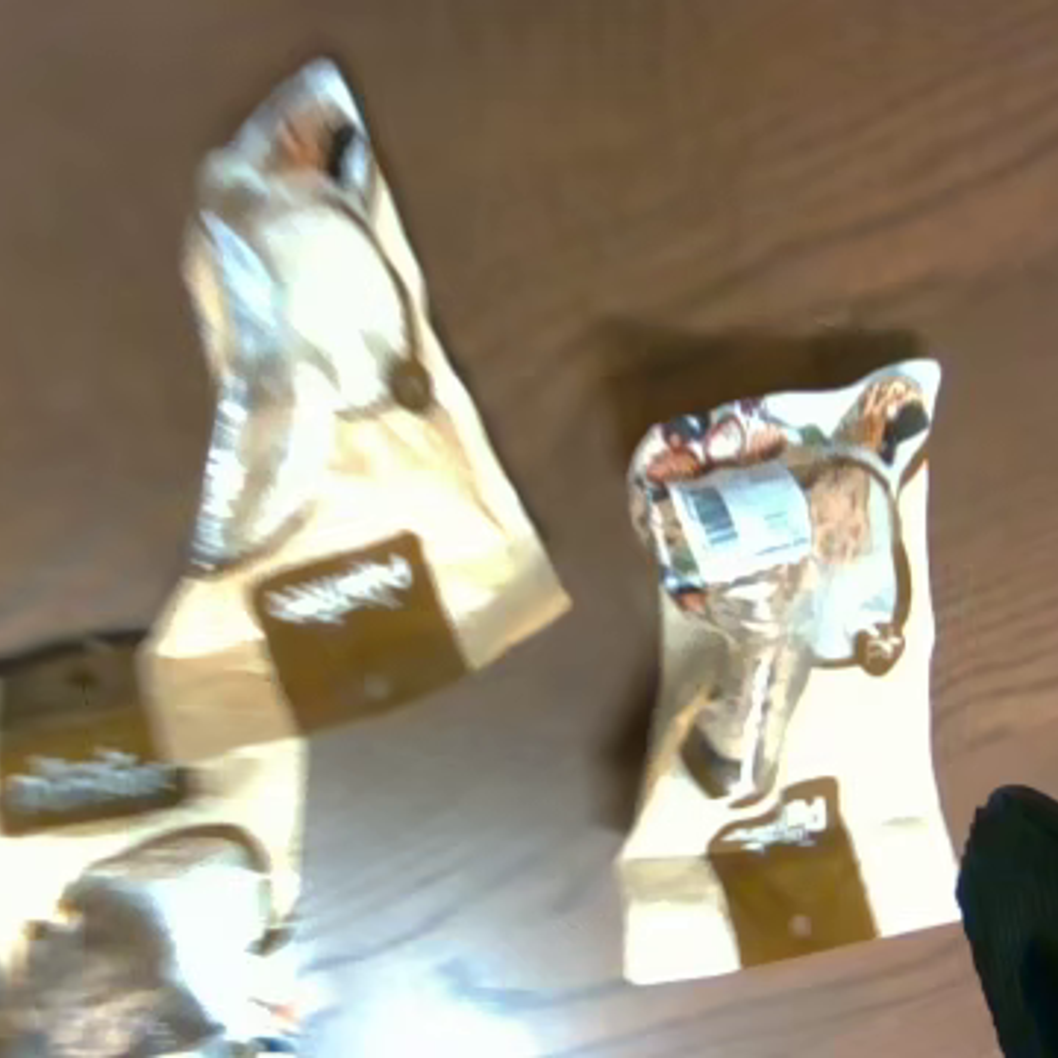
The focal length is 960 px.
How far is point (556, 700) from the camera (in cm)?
39.1
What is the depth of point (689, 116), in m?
0.384
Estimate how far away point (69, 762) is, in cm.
34.7
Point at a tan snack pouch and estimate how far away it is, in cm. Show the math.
Location: (789, 853)
Edge pixels: (772, 396), (791, 957)
Apparent span = sqrt((791 - 772)^2 + (957 - 396)^2) = 561 px
Physical span: about 21.9 cm
Distance from the camera = focal length * physical span / apparent span = 960 * 21.9 / 561 = 37.5 cm
